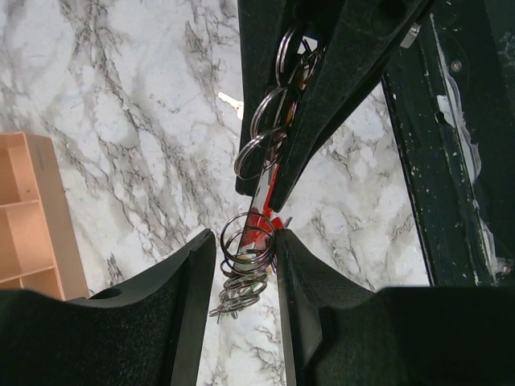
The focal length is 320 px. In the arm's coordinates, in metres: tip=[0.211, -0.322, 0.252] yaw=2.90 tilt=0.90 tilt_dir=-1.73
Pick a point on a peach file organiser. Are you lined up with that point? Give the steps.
Peach file organiser: at (40, 259)
Going straight down, the gripper lands at: (245, 236)
Offset right in the picture: about -0.287 m
Offset up in the picture: about -0.054 m
Picture right, in the arm's axes = (cos(yaw), sin(yaw)) = (cos(2.90), sin(2.90)) = (-0.971, 0.239)
Picture up, in the arm's axes = (-sin(yaw), cos(yaw)) = (-0.239, -0.971)
Move = offset right * picture right + offset up * picture up = -0.287 * (-0.971, 0.239) + (-0.054) * (-0.239, -0.971) = (0.292, -0.016) m
Goal = tip + move = (0.211, -0.322) + (0.292, -0.016) = (0.503, -0.338) m
Distance to move = sqrt(0.292^2 + (-0.016)^2) = 0.292 m
Lined up (within 0.02 m)? 0.292 >= 0.02, so no
